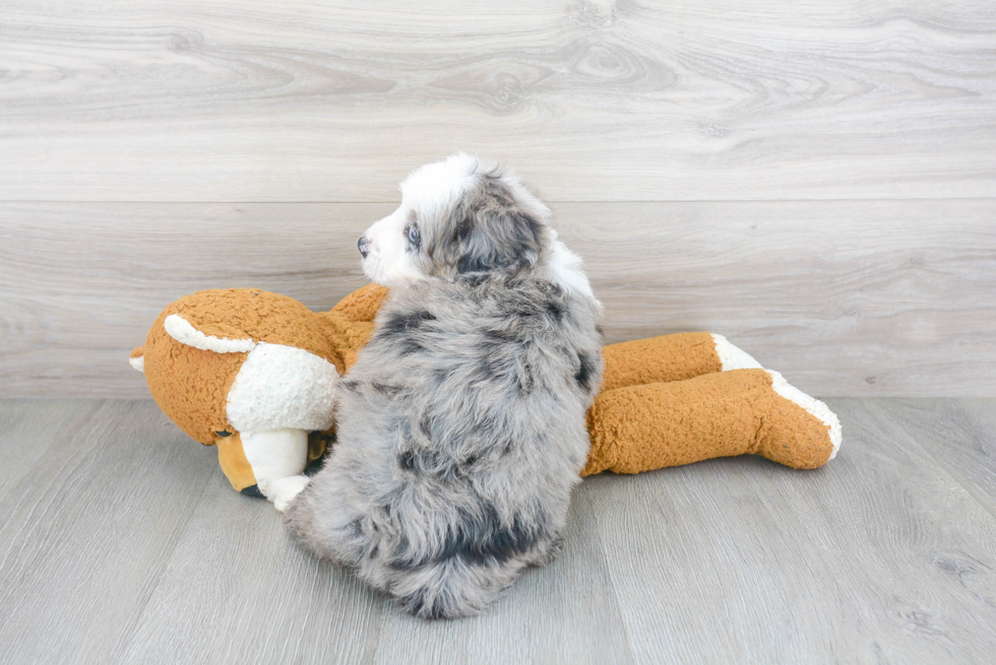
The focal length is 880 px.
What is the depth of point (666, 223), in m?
0.73
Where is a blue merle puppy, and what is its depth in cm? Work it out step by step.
Position in the image: (460, 398)
Opposite edges: (420, 613), (501, 171)
Size in the image = sqrt((501 - 420)^2 + (613 - 171)^2) = 449 px
Physical size ≈ 27.2 cm
Distance = focal length * physical size / size in the image = 880 * 27.2 / 449 = 53.3 cm
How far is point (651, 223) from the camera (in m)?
0.73
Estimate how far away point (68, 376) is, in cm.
76.9
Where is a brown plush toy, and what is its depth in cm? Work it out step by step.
Position in the image: (304, 355)
Opposite edges: (131, 360), (837, 421)
Size in the image = sqrt((837 - 131)^2 + (421 - 360)^2) = 709 px
Physical size ≈ 51.2 cm
Distance = focal length * physical size / size in the image = 880 * 51.2 / 709 = 63.5 cm
